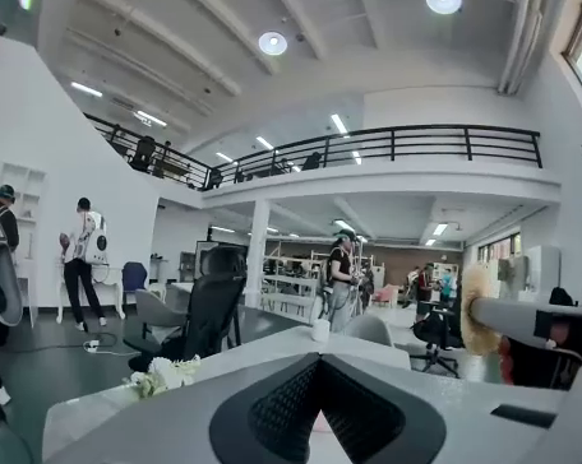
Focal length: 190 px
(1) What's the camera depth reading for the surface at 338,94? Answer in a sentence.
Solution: Relative to the camera, the surface at 338,94 sits at a depth of 4.05m.
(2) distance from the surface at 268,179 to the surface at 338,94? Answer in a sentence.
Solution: The surface at 268,179 and the surface at 338,94 are 2.62m apart.
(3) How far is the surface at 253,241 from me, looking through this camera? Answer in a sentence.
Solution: The camera sees the surface at 253,241 at a depth of 4.16m.
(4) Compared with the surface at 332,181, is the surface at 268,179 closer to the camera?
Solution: nope
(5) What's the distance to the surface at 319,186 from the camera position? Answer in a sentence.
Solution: The depth of the surface at 319,186 is 3.51m.
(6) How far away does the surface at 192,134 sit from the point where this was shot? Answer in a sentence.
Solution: Measured from the camera, the surface at 192,134 is 6.75m away.
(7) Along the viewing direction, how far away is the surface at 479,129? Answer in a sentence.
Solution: In this image, the depth of the surface at 479,129 is roughly 2.26m.
